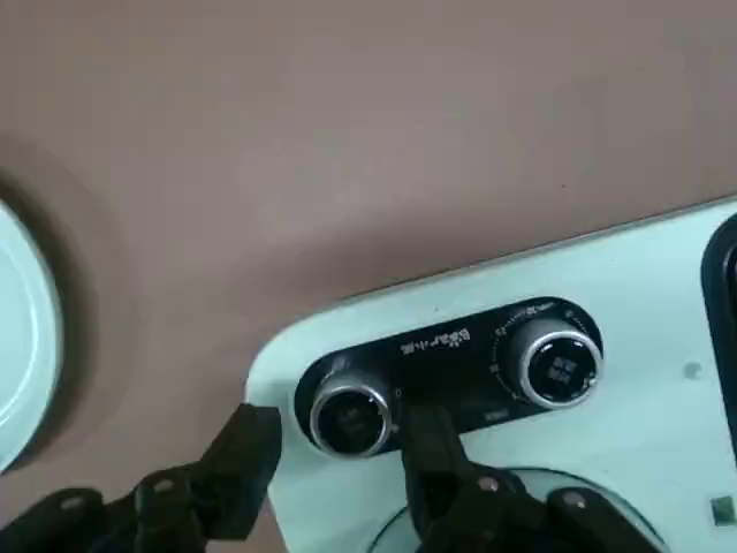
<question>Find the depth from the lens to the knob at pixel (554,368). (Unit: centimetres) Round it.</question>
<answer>17cm.</answer>
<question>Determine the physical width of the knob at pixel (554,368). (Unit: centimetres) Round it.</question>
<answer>3cm.</answer>
